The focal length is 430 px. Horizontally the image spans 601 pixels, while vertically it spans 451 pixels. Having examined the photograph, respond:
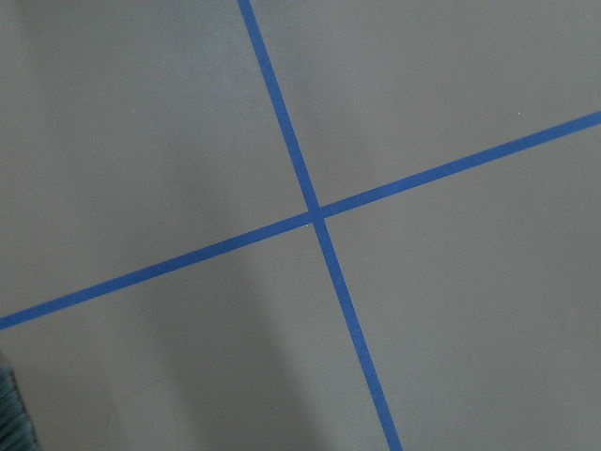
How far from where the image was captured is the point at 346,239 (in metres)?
0.361

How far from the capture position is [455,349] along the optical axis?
355 millimetres

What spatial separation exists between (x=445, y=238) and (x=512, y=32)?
17.9cm

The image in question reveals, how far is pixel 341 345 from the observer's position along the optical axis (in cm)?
36.0

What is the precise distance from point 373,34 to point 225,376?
1.022ft

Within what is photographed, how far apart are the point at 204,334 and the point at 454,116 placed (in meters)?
0.277

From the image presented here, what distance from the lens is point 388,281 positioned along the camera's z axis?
35.9 centimetres

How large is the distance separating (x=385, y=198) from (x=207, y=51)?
0.643 feet

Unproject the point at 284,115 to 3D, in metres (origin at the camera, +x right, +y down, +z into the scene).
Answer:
(-0.015, -0.092, 0.365)

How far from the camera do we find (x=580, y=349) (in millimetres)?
351

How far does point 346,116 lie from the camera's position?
0.363 m

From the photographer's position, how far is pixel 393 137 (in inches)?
14.21

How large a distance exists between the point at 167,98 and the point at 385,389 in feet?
1.000

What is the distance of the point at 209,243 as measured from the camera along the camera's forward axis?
366 millimetres

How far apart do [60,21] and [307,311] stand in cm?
32.9

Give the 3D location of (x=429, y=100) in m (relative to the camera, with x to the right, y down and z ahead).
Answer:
(0.106, -0.103, 0.360)

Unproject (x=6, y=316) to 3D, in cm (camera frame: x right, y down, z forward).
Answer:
(-25.5, 7.9, 37.3)

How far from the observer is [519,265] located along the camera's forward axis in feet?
1.162
